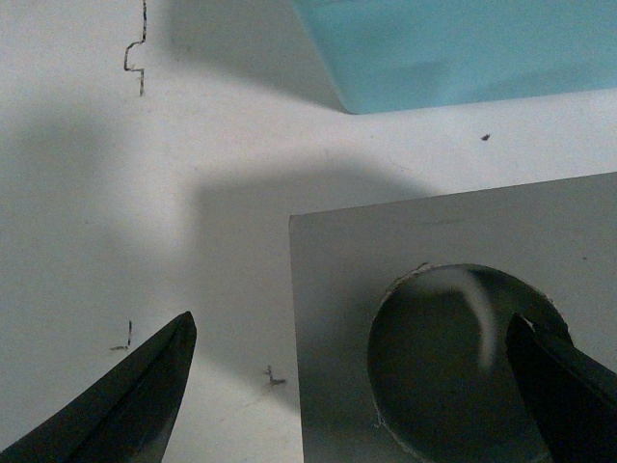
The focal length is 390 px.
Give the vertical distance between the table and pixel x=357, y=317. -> 7.9cm
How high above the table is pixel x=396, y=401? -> 7.1cm
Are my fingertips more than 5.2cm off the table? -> yes
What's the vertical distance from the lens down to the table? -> 18.7cm
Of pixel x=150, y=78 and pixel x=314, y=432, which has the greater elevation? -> pixel x=314, y=432
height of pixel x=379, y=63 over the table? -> 5.1cm
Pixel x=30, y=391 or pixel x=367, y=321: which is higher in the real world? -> pixel x=367, y=321
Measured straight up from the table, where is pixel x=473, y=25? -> 6.8cm
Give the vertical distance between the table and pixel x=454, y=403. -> 6.9cm
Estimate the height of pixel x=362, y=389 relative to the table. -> 7.8cm
